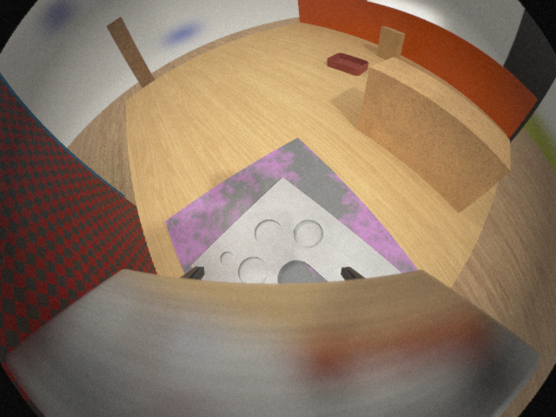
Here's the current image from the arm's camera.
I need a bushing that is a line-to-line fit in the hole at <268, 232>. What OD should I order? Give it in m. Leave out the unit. 0.03
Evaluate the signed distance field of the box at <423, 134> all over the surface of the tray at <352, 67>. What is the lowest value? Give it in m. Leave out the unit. 0.15
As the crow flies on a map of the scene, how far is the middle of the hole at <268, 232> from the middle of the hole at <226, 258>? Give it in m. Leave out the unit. 0.06
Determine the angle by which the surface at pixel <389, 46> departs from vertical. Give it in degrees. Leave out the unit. 0
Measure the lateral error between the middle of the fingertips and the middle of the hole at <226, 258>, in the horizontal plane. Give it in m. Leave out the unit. 0.08
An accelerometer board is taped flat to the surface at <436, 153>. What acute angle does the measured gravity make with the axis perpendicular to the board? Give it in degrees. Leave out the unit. 90
